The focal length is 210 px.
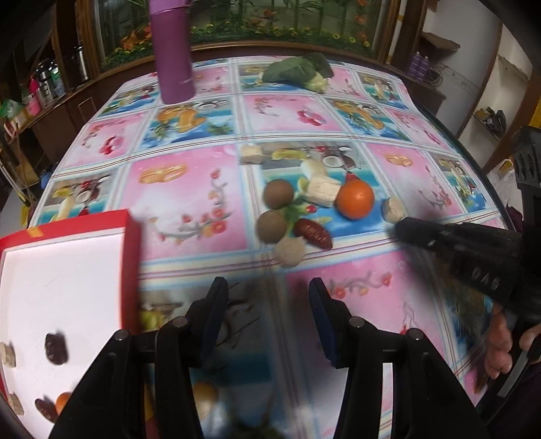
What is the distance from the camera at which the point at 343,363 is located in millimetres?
64

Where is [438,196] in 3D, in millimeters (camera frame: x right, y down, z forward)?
(226, -43, 206)

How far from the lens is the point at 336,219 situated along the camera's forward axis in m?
0.17

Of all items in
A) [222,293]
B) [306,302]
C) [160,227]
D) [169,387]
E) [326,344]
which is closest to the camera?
[169,387]

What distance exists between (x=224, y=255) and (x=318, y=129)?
0.672 ft

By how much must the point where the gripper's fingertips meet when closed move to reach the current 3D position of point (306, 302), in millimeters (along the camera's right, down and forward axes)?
(26, 16, 4)

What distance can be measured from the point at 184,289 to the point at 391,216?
18.3 centimetres

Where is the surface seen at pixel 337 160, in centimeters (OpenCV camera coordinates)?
(7.7, -7.5, 21.4)

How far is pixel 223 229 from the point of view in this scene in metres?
0.16

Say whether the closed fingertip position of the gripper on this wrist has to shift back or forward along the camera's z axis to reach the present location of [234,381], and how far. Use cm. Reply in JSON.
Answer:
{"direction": "back", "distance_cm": 2.8}

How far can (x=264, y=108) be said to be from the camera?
272 millimetres

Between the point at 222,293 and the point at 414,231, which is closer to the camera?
the point at 222,293

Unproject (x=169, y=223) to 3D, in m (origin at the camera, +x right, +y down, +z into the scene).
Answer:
(-0.083, -0.004, 0.160)

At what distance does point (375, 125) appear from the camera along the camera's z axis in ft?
0.92

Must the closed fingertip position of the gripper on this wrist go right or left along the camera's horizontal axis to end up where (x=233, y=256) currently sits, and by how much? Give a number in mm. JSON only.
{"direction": "left", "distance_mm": 25}

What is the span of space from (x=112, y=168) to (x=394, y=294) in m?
0.32

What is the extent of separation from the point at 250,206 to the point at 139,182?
0.402ft

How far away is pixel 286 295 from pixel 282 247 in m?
0.03

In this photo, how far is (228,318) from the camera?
12.5cm

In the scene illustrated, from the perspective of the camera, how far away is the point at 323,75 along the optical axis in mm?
329

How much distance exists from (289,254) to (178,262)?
8.1 cm

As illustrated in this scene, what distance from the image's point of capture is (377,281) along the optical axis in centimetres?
14.4

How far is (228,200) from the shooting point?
0.18 meters

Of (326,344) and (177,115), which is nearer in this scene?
(326,344)

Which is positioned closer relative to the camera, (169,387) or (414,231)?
(169,387)

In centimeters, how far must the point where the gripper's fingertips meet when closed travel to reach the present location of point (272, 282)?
1.1

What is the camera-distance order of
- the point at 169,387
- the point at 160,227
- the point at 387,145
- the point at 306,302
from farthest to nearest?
the point at 387,145 → the point at 160,227 → the point at 306,302 → the point at 169,387
